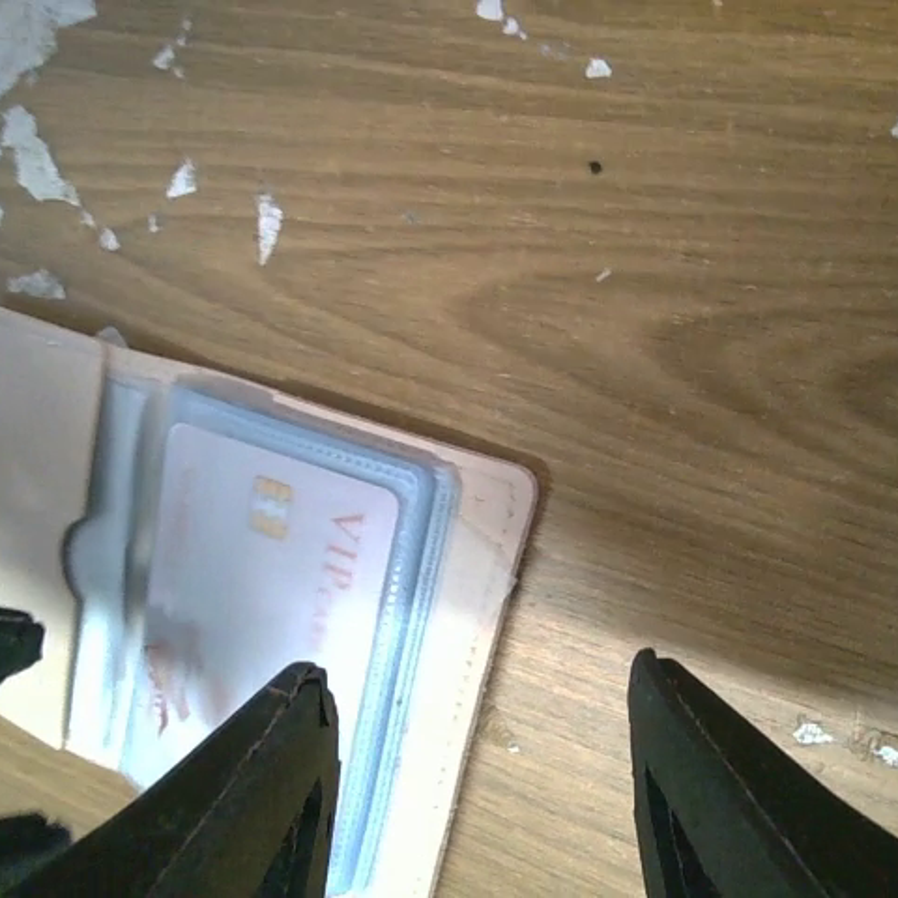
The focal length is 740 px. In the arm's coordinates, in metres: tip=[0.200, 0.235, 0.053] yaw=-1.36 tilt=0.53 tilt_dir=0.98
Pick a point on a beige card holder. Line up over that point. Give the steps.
Beige card holder: pixel (17, 382)
Going straight down, the gripper lands at: (572, 609)
Offset right in the image ≈ -0.140 m
Offset up in the image ≈ 0.044 m
Image right, in the arm's axes = (cos(yaw), sin(yaw)) = (cos(-1.36), sin(-1.36)) = (0.209, -0.978)
Image up, in the arm's axes = (-sin(yaw), cos(yaw)) = (0.978, 0.209)
Move = offset right × image right + offset up × image up = -0.140 × (0.209, -0.978) + 0.044 × (0.978, 0.209) = (0.014, 0.146) m
Target = tip + move = (0.200, 0.235) + (0.014, 0.146) = (0.214, 0.381) m
Distance to move = √(0.014² + 0.146²) = 0.147 m
Lined up before the move (within 0.02 m)? 0.147 ≥ 0.02, so no
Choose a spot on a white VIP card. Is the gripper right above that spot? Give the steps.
White VIP card: pixel (275, 543)
Going straight down, the gripper lands at: (572, 609)
Offset right in the image ≈ -0.060 m
Offset up in the image ≈ 0.010 m
Image right, in the arm's axes = (cos(yaw), sin(yaw)) = (cos(-1.36), sin(-1.36)) = (0.209, -0.978)
Image up, in the arm's axes = (-sin(yaw), cos(yaw)) = (0.978, 0.209)
Move = offset right × image right + offset up × image up = -0.060 × (0.209, -0.978) + 0.010 × (0.978, 0.209) = (-0.003, 0.061) m
Target = tip + move = (0.200, 0.235) + (-0.003, 0.061) = (0.197, 0.296) m
Distance to move = √((-0.003)² + 0.061²) = 0.061 m
Lined up (within 0.02 m)? 0.061 ≥ 0.02, so no
